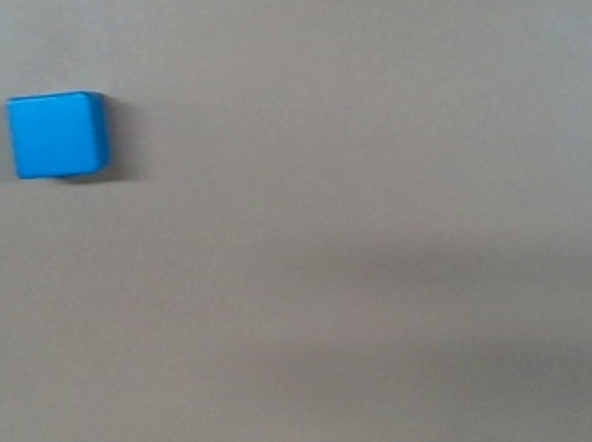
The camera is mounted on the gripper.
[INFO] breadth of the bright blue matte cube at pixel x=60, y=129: 2.2 inches
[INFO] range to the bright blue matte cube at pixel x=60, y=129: 17.1 inches
